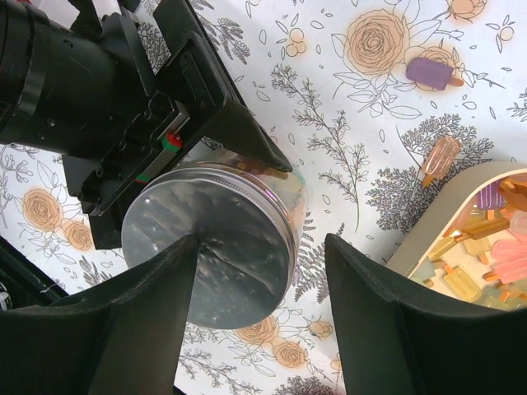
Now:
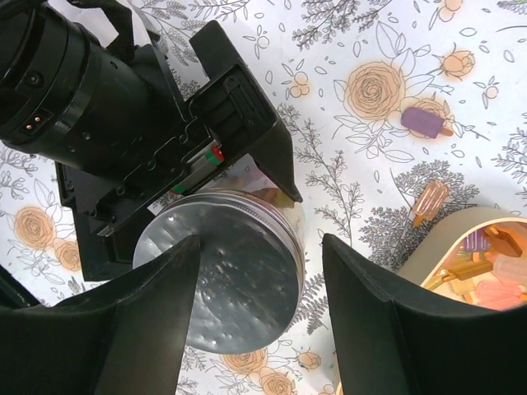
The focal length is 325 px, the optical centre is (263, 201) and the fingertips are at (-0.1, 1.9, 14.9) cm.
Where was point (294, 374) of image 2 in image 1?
[306, 343]
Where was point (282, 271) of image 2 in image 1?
[267, 241]
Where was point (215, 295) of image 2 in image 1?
[207, 271]
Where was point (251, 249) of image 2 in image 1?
[233, 221]
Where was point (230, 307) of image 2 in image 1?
[224, 281]
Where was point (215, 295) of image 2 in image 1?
[208, 271]
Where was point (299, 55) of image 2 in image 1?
[293, 10]
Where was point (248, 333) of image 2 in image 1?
[246, 306]
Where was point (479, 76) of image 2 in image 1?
[492, 17]
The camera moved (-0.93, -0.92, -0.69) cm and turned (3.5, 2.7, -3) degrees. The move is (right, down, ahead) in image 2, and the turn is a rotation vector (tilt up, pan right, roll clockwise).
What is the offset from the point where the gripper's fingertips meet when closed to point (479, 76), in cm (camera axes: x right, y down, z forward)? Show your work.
Same point in image 1: (492, 17)
Lens distortion: small
Without the rotation = (492, 17) rotated by (-3.5, -2.7, 3) degrees = (472, 58)
Disparity in y = 58 - 76 = -18 px
Pixels from centre = 58 - 201 = -143 px
Depth = (focal length * move down - pixels from centre * move ahead) / disparity = (325 * (-0.92) - (-143) * (-0.69)) / (-18) = (-299 - 98.67) / (-18) = -397.67 / (-18) = 22.1 cm
Right of the camera: about 14.9 cm
Down from the camera: about -8.6 cm
From the fingertips = (right, down, depth) - fingertips = (14.9, -8.6, 22.1) - (-0.1, 1.9, 14.9) = (15.0, -10.5, 7.2) cm
Is that point where the fingertips would close? no
